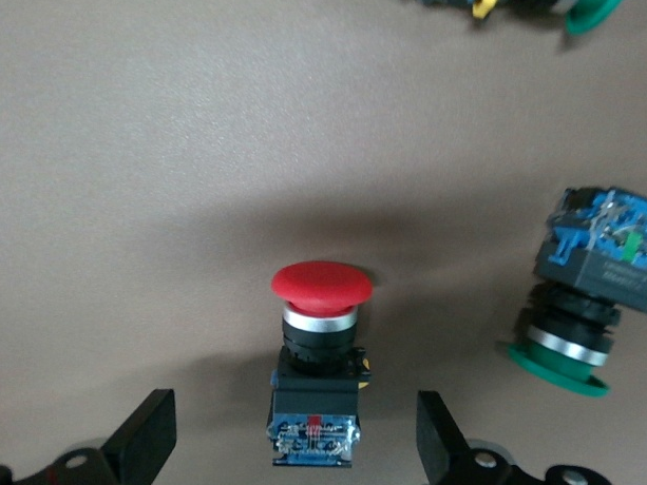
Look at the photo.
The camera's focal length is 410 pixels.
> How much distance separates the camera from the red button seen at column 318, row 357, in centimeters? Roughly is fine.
15
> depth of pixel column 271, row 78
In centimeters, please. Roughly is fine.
16
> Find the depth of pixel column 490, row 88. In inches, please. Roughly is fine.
6
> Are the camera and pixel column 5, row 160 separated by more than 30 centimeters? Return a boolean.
false
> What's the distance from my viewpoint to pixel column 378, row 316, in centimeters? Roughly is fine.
18
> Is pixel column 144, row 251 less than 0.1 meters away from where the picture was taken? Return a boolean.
false
